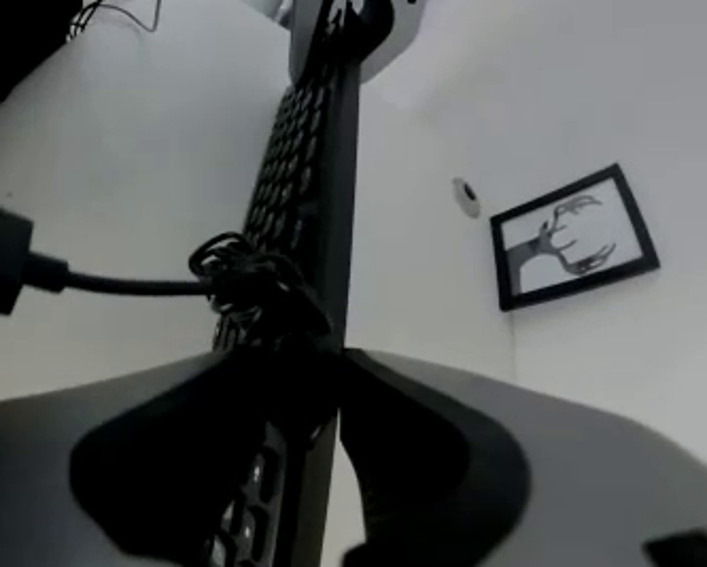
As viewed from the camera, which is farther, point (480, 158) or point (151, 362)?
point (480, 158)

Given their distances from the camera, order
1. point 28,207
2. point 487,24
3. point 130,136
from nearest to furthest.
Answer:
point 28,207, point 130,136, point 487,24

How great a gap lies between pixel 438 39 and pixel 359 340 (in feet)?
3.599

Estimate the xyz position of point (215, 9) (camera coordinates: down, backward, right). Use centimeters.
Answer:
(-31.0, -25.9, -15.5)

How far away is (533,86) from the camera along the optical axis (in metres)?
0.518

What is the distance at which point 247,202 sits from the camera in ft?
0.769

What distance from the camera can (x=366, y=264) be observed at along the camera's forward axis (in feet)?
0.990

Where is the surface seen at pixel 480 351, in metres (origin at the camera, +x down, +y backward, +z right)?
(0.083, -0.385, 0.150)

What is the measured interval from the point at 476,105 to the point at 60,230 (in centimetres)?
77.9

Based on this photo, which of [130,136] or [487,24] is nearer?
[130,136]

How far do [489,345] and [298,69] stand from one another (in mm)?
372

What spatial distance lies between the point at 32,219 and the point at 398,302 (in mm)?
298

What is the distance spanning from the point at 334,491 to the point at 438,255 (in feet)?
0.867

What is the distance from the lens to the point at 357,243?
303 mm

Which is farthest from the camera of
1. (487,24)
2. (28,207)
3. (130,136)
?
(487,24)

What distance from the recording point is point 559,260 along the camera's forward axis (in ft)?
1.313

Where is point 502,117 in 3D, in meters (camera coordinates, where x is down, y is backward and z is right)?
(-0.317, -0.572, 0.312)

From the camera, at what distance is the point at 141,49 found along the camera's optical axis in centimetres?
19.5

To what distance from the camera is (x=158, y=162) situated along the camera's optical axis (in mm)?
193

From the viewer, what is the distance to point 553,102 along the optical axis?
47.5 centimetres

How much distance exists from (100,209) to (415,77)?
1082 millimetres

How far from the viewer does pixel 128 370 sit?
16.1cm

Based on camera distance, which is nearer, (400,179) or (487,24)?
(400,179)
